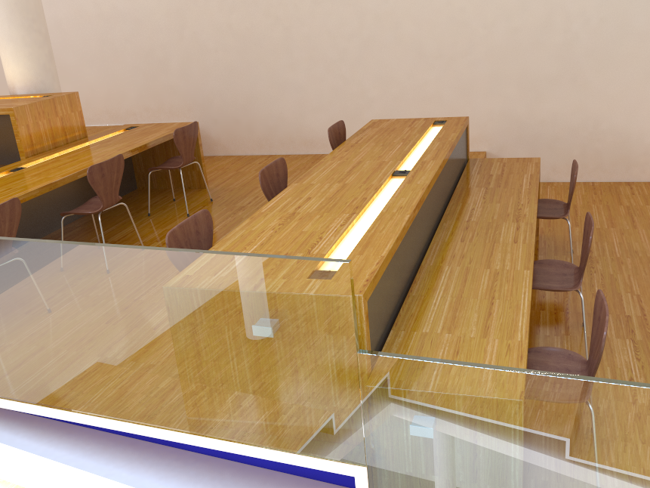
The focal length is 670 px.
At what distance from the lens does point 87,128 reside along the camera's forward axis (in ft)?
25.0

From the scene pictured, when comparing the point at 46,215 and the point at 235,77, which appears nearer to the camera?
the point at 46,215

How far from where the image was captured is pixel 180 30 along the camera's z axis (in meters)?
7.03

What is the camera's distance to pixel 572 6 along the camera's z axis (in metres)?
5.83

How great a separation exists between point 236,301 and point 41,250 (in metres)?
0.84

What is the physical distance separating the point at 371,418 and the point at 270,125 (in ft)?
17.2

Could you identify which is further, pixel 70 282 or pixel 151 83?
pixel 151 83

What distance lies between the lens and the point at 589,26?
584 cm

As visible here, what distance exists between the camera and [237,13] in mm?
6773

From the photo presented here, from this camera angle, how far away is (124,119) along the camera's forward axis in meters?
7.63

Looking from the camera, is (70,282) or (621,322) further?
(621,322)

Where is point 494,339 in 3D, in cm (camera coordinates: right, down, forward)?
(64, 36, 250)

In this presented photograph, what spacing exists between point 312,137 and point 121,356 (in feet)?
15.4

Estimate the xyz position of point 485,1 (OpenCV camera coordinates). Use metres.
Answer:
(1.45, -2.20, 6.03)

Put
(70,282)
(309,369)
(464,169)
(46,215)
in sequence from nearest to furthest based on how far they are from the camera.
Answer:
(309,369)
(70,282)
(464,169)
(46,215)

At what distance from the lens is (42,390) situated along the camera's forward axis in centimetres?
287

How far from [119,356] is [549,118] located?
4.90 metres

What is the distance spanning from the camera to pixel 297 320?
2.23m

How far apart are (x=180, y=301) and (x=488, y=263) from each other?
1519mm

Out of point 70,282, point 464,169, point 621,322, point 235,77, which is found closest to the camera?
point 70,282

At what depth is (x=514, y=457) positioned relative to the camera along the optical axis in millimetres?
2100

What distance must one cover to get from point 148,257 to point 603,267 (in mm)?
3260

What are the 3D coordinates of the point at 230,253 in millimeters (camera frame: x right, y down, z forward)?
(-316, 32, 2249)
